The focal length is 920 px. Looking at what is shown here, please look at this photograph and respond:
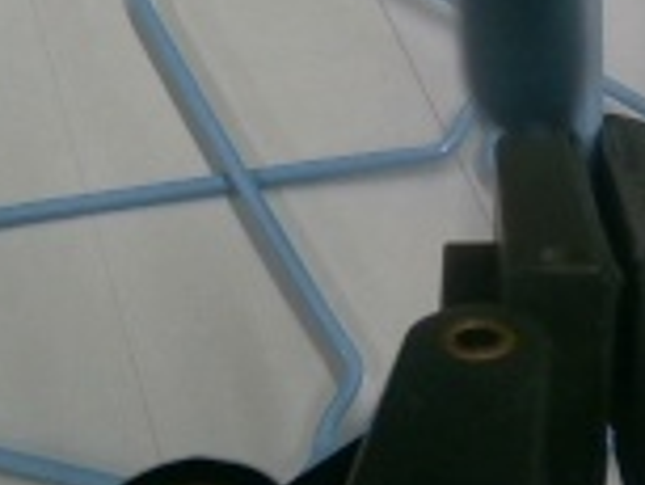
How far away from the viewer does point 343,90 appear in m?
0.253

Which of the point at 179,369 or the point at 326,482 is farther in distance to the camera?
the point at 179,369

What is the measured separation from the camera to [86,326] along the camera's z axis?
0.234m

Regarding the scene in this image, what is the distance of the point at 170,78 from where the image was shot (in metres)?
0.260

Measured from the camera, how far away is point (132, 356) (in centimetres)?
23.0

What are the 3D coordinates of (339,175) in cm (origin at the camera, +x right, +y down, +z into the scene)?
(0.5, -1.8, 24.1)

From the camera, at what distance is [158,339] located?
230 millimetres

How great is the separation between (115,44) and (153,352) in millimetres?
90

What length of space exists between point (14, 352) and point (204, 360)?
44mm

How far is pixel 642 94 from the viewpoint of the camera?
9.54 inches

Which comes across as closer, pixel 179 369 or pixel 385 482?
pixel 385 482

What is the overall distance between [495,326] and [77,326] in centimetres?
17.7

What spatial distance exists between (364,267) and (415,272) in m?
0.013

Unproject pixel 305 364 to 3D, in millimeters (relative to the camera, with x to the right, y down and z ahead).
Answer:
(-3, 28, 224)

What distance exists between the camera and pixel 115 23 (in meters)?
0.268

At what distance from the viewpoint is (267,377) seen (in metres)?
0.224

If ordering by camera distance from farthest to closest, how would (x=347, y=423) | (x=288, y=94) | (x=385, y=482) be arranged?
(x=288, y=94) > (x=347, y=423) > (x=385, y=482)

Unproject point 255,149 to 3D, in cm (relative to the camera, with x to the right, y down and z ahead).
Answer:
(-1.7, -2.5, 24.8)

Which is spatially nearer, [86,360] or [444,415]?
[444,415]

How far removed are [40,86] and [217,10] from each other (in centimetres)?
5.1

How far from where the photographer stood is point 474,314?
0.073m

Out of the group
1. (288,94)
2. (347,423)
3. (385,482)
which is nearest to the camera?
(385,482)

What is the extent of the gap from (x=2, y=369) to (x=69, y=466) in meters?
0.030
